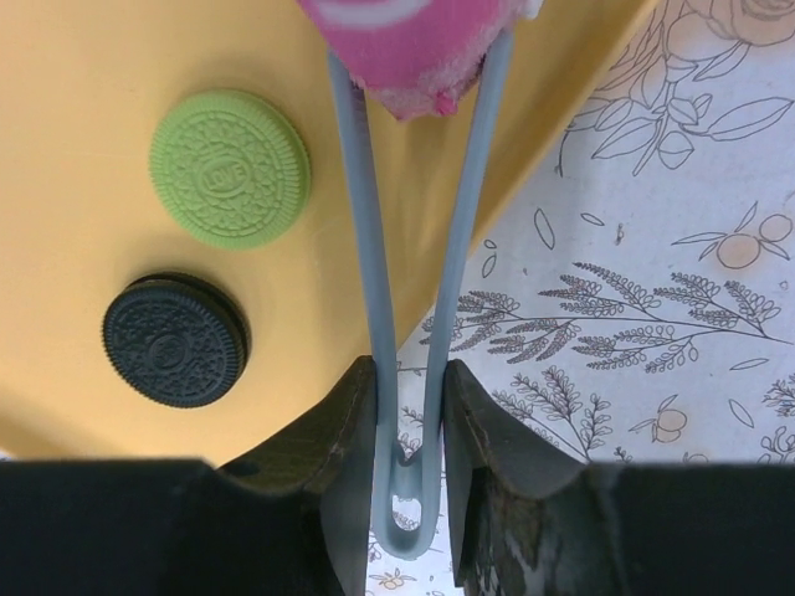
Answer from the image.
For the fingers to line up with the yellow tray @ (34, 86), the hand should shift 10.9 centimetres to the left.
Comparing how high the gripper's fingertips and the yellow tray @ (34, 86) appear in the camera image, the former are lower.
